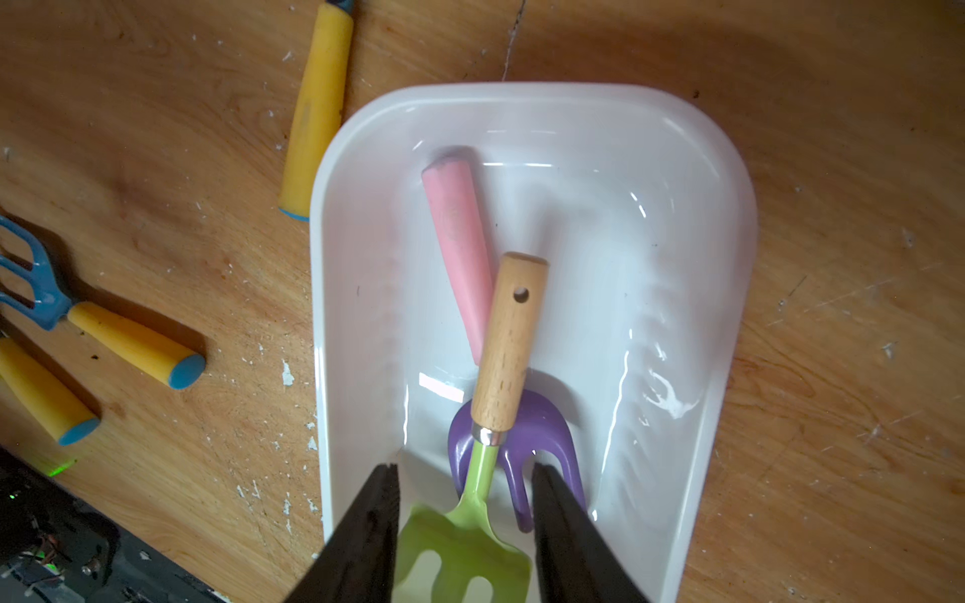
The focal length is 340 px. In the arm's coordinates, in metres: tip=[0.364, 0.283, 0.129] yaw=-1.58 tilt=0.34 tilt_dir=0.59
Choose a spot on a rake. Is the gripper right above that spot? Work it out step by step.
Rake: at (509, 339)
Where the gripper would land: (503, 387)
Offset right in the picture ≈ 0.003 m
Offset up in the picture ≈ 0.021 m
Picture right, in the arm's axes = (cos(yaw), sin(yaw)) = (cos(-1.58), sin(-1.58)) = (-0.009, -1.000)
Picture up, in the arm's axes = (-sin(yaw), cos(yaw)) = (1.000, -0.009)
Move = offset right · picture right + offset up · picture up = 0.003 · (-0.009, -1.000) + 0.021 · (1.000, -0.009) = (0.021, -0.003) m
Goal = tip + move = (0.364, 0.283) + (0.021, -0.003) = (0.385, 0.280) m
Length of the move = √(0.021² + (-0.003)²) = 0.021 m
Lined up (within 0.02 m)? 0.021 ≥ 0.02, so no
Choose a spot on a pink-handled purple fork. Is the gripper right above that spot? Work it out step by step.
Pink-handled purple fork: at (459, 245)
Where the gripper would land: (503, 387)
Offset right in the picture ≈ -0.026 m
Offset up in the picture ≈ 0.060 m
Picture right, in the arm's axes = (cos(yaw), sin(yaw)) = (cos(-1.58), sin(-1.58)) = (-0.009, -1.000)
Picture up, in the arm's axes = (-sin(yaw), cos(yaw)) = (1.000, -0.009)
Move = offset right · picture right + offset up · picture up = -0.026 · (-0.009, -1.000) + 0.060 · (1.000, -0.009) = (0.060, 0.025) m
Goal = tip + move = (0.364, 0.283) + (0.060, 0.025) = (0.424, 0.308) m
Length of the move = √(0.060² + 0.025²) = 0.065 m
Lined up (within 0.02 m)? 0.065 ≥ 0.02, so no
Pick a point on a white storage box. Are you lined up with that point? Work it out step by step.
White storage box: at (334, 262)
Where the gripper would land: (503, 387)
Offset right in the picture ≈ -0.078 m
Offset up in the picture ≈ 0.053 m
Picture right, in the arm's axes = (cos(yaw), sin(yaw)) = (cos(-1.58), sin(-1.58)) = (-0.009, -1.000)
Picture up, in the arm's axes = (-sin(yaw), cos(yaw)) = (1.000, -0.009)
Move = offset right · picture right + offset up · picture up = -0.078 · (-0.009, -1.000) + 0.053 · (1.000, -0.009) = (0.054, 0.078) m
Goal = tip + move = (0.364, 0.283) + (0.054, 0.078) = (0.418, 0.361) m
Length of the move = √(0.054² + 0.078²) = 0.095 m
Lined up (within 0.02 m)? 0.095 ≥ 0.02, so no
